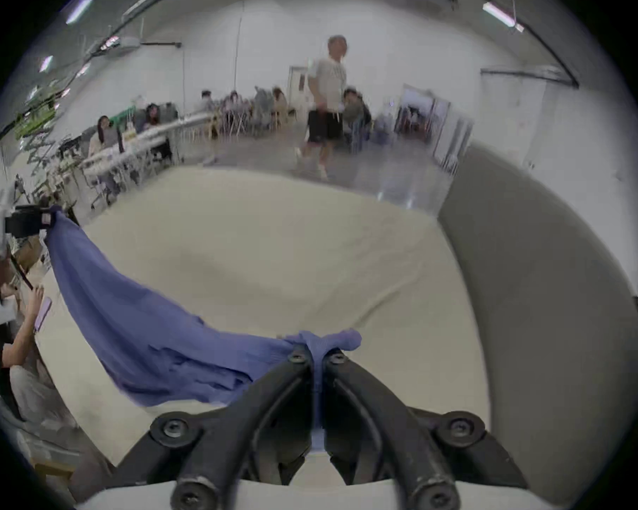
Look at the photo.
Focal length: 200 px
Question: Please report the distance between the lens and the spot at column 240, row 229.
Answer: 0.75 metres

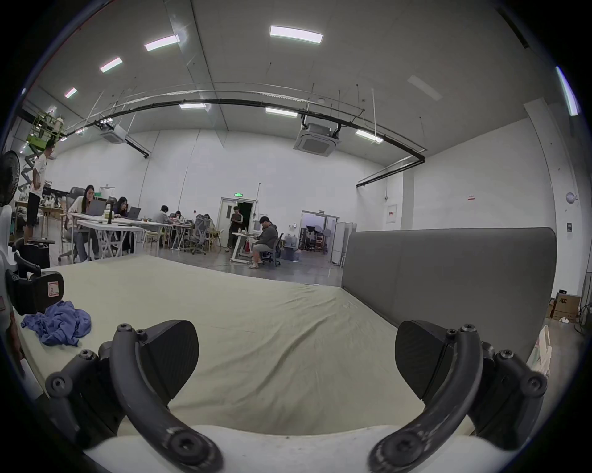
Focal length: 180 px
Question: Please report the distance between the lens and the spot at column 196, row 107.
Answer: 4.58 metres

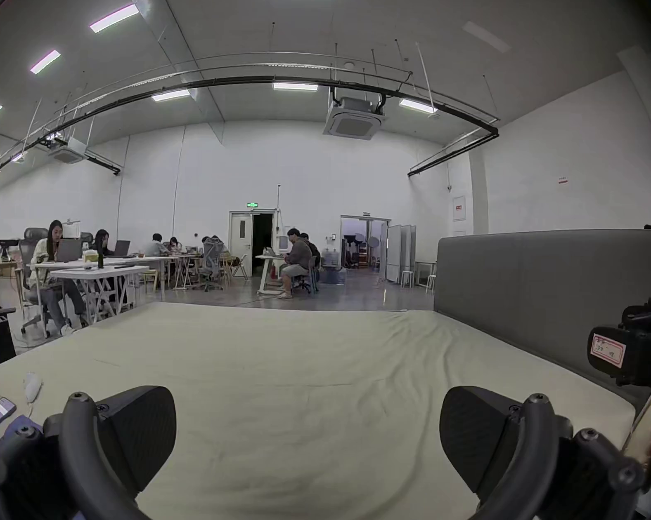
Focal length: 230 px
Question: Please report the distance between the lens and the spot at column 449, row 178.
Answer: 7.93 metres

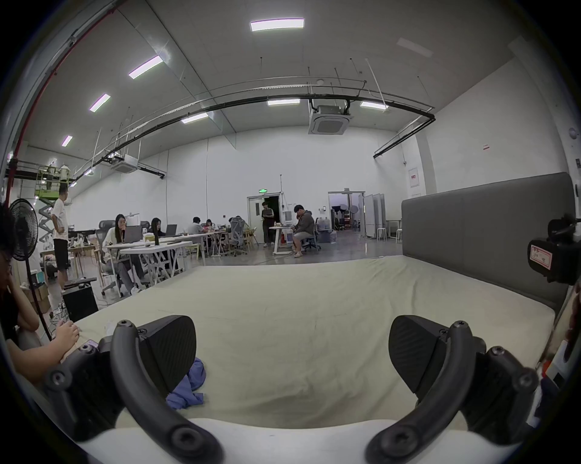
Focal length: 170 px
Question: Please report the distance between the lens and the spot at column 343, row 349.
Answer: 0.40 metres

